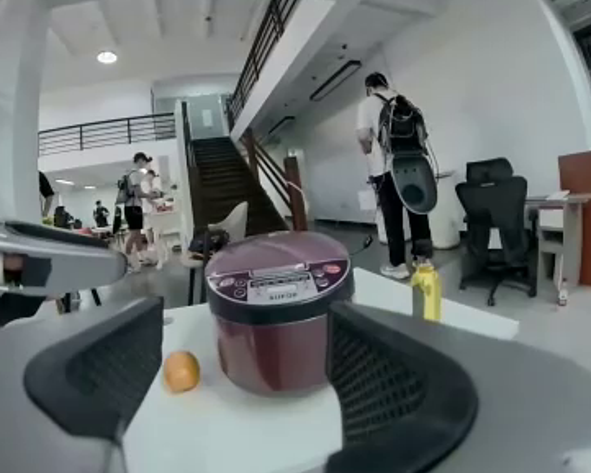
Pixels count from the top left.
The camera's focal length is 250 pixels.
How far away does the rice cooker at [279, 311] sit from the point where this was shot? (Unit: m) Around 0.306m.
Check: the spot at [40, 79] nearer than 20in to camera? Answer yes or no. no
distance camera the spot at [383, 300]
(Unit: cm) Roughly 70.1cm from the viewpoint.
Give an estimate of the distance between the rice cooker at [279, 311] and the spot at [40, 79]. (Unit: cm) Looks like 185.4cm.
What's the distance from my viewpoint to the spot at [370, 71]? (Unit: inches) Estimated at 116.7in.
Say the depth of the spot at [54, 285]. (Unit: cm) It's roughly 11.6cm from the lens.
